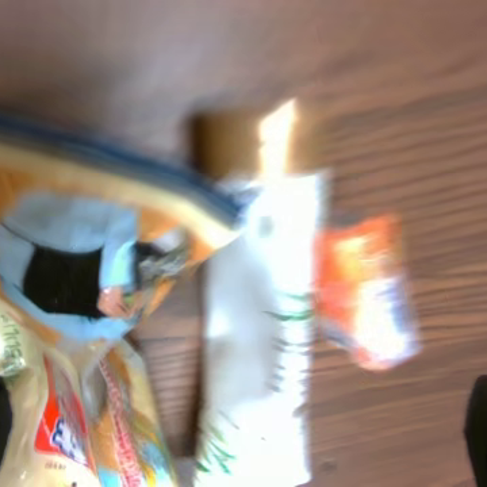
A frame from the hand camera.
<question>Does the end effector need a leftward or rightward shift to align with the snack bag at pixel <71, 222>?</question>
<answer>left</answer>
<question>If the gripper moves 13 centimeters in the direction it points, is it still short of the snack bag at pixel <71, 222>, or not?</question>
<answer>nope</answer>
